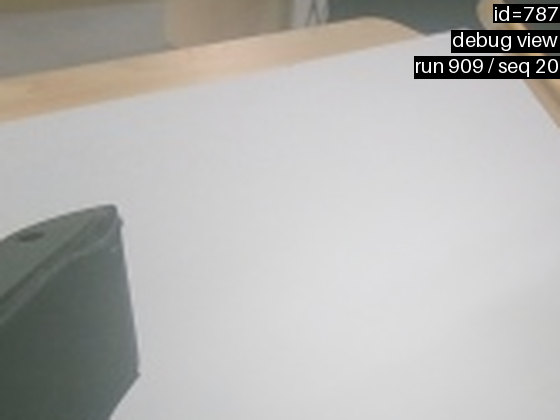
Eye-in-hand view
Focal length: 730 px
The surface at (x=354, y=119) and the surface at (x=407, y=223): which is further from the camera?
The surface at (x=354, y=119)

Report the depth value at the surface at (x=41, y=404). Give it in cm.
7.9 cm

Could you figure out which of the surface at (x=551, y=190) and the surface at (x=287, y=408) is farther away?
The surface at (x=551, y=190)

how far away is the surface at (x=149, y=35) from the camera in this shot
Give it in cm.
243.9 cm

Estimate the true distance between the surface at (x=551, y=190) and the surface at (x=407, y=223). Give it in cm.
9.9 cm

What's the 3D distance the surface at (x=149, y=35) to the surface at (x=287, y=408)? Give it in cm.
231.1 cm

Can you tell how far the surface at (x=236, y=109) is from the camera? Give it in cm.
44.9 cm

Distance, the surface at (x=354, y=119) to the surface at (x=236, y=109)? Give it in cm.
7.0 cm

